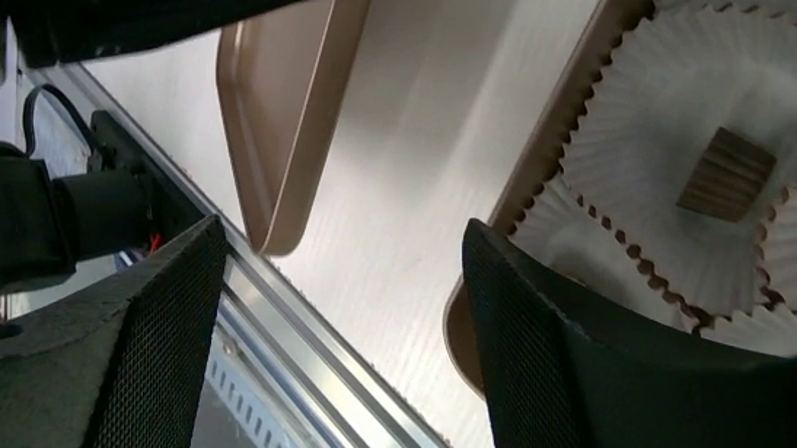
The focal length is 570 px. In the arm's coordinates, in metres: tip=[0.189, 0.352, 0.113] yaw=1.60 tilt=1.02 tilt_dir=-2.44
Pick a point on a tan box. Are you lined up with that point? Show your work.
Tan box: at (624, 3)
Going straight down, the gripper lands at: (530, 189)
Error right in the picture: about 0.046 m
Error up in the picture: about 0.061 m
Picture right, in the arm's axes = (cos(yaw), sin(yaw)) = (cos(1.60), sin(1.60)) = (-0.029, 1.000)
Picture up, in the arm's axes = (-sin(yaw), cos(yaw)) = (-1.000, -0.029)
Move = error right * picture right + error up * picture up = 0.046 * (-0.029, 1.000) + 0.061 * (-1.000, -0.029) = (-0.062, 0.044) m
Goal = tip + move = (0.189, 0.352) + (-0.062, 0.044) = (0.127, 0.396) m
Length of the move = sqrt((-0.062)^2 + 0.044^2) = 0.076 m
Lined up (within 0.02 m)? 0.076 >= 0.02, so no
